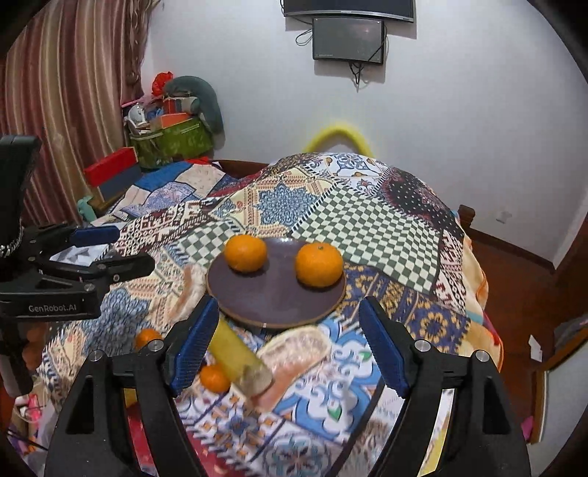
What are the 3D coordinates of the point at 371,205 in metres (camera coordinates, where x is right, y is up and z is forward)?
(0.178, 0.081, 0.454)

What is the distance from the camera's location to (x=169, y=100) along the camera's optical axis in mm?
1234

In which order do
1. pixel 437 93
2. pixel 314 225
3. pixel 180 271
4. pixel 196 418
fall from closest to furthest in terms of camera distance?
pixel 196 418
pixel 180 271
pixel 314 225
pixel 437 93

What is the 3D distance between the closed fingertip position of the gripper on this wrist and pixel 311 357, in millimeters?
118

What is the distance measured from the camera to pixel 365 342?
9.18 inches

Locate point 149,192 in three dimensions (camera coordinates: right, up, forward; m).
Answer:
(-0.592, 0.219, 0.830)

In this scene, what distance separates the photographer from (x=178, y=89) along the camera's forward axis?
122.6 cm

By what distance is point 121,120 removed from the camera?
1.239 m

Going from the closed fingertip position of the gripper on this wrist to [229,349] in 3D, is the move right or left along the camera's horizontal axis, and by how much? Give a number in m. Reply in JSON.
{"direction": "left", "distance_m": 0.055}

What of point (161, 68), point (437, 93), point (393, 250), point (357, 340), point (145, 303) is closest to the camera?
point (357, 340)

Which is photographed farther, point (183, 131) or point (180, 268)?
point (183, 131)

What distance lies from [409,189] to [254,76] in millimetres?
1275

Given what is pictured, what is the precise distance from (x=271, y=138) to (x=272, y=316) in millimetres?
1434

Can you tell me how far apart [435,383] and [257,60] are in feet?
5.299

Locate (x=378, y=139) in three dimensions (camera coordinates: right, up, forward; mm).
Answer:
(541, 612, 1169)

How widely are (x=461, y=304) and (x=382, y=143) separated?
116.7cm

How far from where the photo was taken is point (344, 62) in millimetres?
939

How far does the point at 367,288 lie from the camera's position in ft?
0.989

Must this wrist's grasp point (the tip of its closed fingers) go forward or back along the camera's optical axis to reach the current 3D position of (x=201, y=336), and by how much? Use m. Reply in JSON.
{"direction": "back", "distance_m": 0.043}

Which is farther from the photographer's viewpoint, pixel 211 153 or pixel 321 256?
pixel 211 153

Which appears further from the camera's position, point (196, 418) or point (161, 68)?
point (161, 68)

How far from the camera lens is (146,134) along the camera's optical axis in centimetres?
125.2

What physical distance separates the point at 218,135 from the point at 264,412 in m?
1.795

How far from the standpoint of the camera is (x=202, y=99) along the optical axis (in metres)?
1.276

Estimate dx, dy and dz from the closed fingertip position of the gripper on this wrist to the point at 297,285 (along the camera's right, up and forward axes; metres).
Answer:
(0.014, -0.022, 0.183)

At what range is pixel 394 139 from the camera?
3.686ft

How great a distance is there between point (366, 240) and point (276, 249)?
0.160 metres
